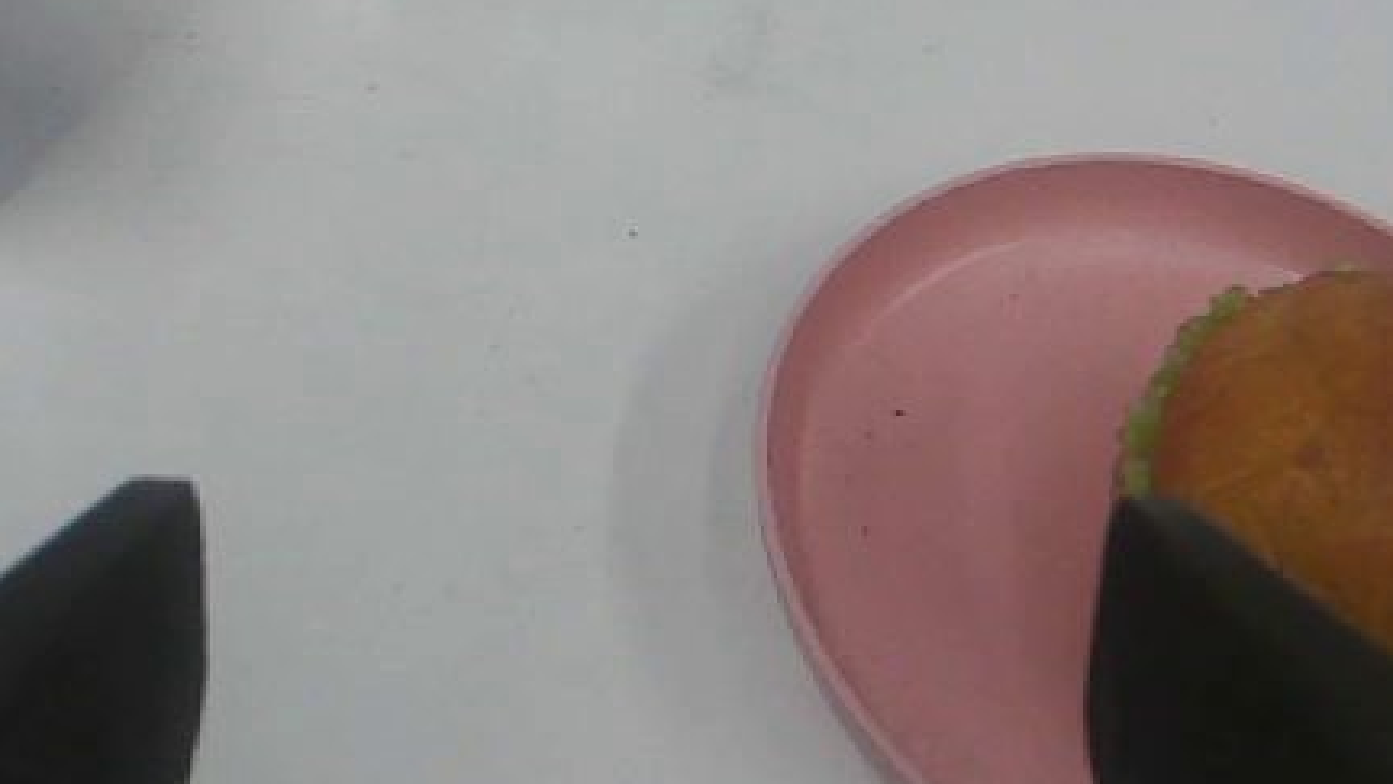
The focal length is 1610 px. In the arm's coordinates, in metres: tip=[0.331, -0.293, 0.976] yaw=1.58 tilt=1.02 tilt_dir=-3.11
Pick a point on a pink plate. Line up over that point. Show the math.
Pink plate: at (952, 437)
Where the gripper would land: below the image
Offset right in the image: about 0.071 m
Offset up in the image: about 0.141 m
Image right, in the arm's axes = (cos(yaw), sin(yaw)) = (cos(1.58), sin(1.58)) = (-0.009, 1.000)
Image up, in the arm's axes = (-sin(yaw), cos(yaw)) = (-1.000, -0.009)
Move = offset right * image right + offset up * image up = 0.071 * (-0.009, 1.000) + 0.141 * (-1.000, -0.009) = (-0.142, 0.070) m
Goal = tip + move = (0.331, -0.293) + (-0.142, 0.070) = (0.189, -0.223) m
Length of the move = sqrt((-0.142)^2 + 0.070^2) = 0.158 m
Lined up to begin with (within 0.02 m)? 0.158 >= 0.02, so no
